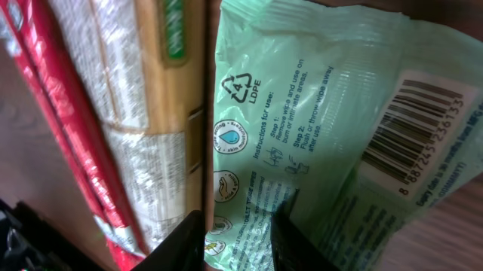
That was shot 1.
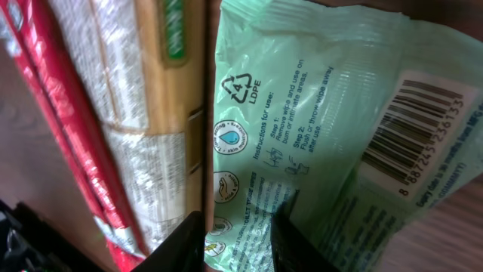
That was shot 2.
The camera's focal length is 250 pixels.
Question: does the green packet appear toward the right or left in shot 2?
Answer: right

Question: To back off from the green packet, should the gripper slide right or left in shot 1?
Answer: left

